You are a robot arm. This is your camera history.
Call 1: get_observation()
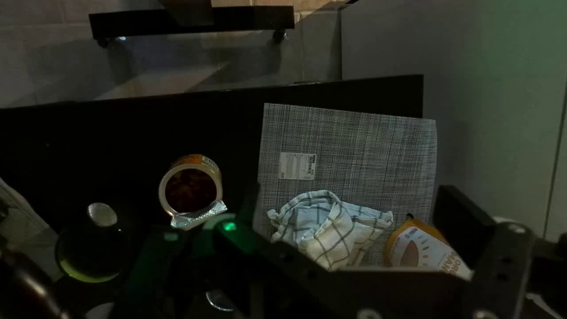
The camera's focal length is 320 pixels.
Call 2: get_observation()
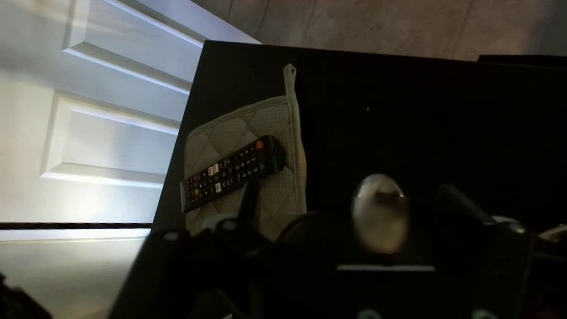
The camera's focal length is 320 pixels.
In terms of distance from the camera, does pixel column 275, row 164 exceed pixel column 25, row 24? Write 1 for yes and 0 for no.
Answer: 0
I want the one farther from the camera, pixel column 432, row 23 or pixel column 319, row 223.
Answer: My answer is pixel column 432, row 23.
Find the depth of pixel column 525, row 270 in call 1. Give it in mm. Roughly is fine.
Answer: Around 87mm.
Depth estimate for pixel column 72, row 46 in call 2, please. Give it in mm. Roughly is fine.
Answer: Around 882mm.
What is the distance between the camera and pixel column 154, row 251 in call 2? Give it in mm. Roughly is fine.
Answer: Its depth is about 99mm.
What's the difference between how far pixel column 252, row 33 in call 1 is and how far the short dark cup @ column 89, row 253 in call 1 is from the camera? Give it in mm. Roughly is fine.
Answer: Depth difference is 801mm.
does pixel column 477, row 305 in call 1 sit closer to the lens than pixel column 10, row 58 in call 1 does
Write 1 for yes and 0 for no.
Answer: 1
